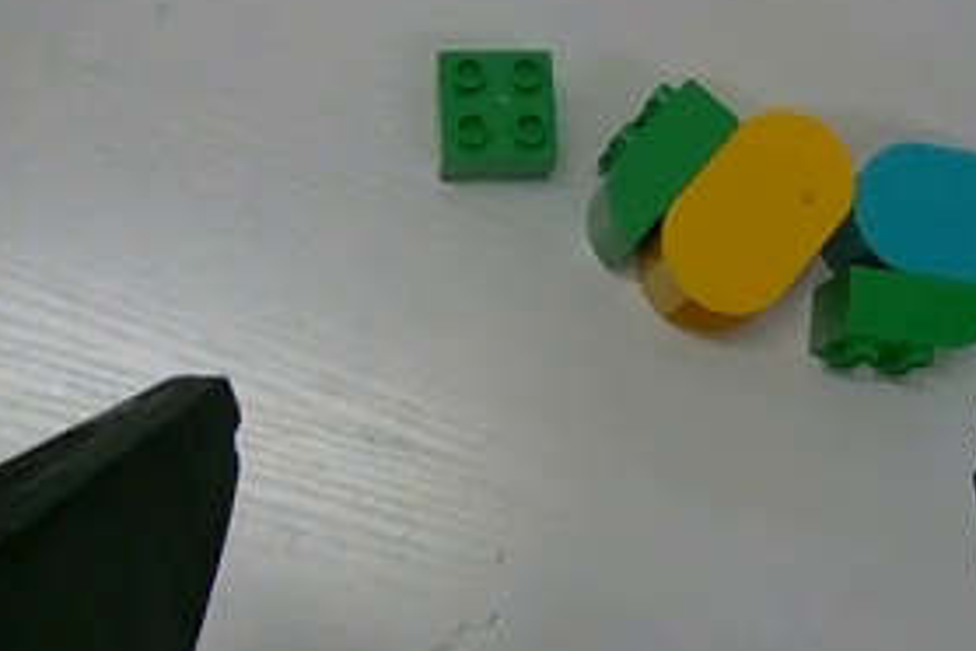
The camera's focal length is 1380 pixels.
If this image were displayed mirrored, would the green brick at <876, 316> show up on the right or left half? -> Left.
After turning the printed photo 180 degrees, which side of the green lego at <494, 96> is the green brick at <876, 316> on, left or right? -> Left.
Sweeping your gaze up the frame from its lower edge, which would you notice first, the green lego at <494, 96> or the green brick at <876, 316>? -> The green brick.
